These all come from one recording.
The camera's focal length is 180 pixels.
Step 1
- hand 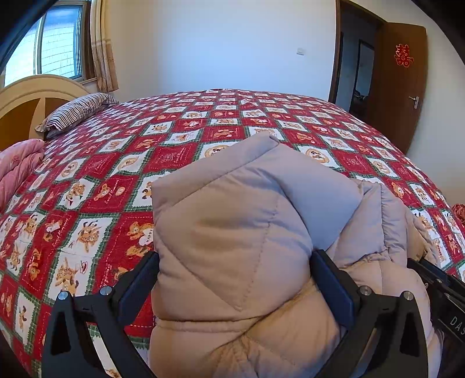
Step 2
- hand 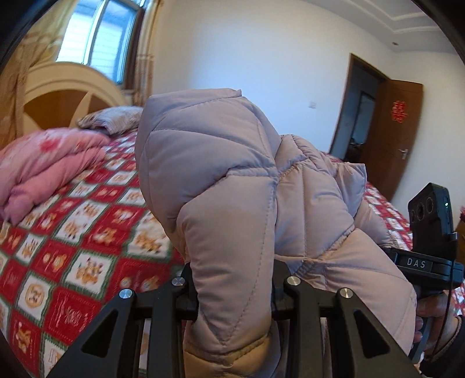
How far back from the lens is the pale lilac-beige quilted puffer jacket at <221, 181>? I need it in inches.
3.8 inches from the camera.

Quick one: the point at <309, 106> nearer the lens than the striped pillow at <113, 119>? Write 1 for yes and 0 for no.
0

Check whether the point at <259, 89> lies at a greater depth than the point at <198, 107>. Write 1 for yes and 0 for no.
1

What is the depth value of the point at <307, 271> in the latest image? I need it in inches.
Somewhere near 4.3 inches.

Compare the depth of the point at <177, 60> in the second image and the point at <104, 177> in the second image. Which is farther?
the point at <177, 60> in the second image

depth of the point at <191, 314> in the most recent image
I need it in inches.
I'd say 2.6 inches.

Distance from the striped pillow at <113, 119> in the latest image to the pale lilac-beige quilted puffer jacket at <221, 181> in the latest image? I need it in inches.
Straight line: 44.6 inches.

